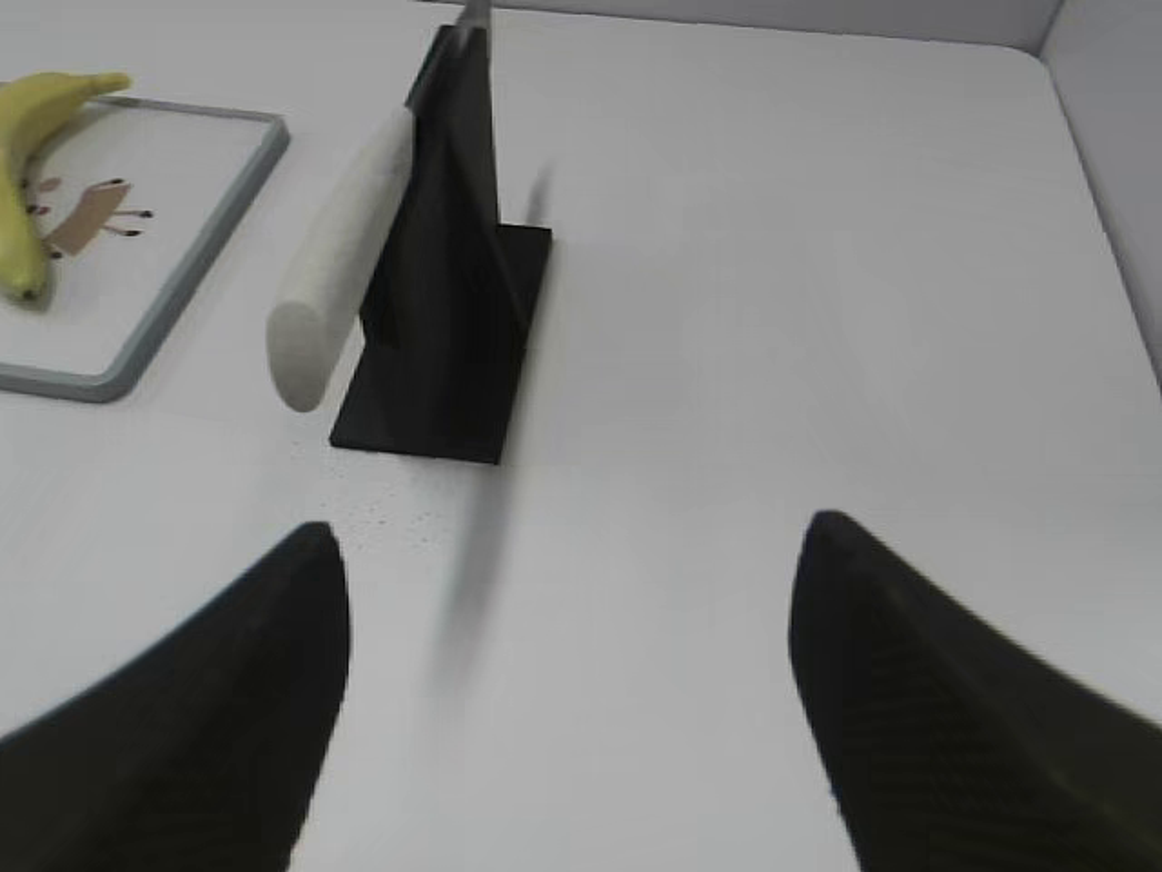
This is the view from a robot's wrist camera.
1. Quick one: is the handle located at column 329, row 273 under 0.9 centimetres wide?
Nope.
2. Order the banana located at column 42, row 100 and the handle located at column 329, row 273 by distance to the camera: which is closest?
It's the handle.
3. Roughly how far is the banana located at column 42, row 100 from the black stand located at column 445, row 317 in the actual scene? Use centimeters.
About 31 centimetres.
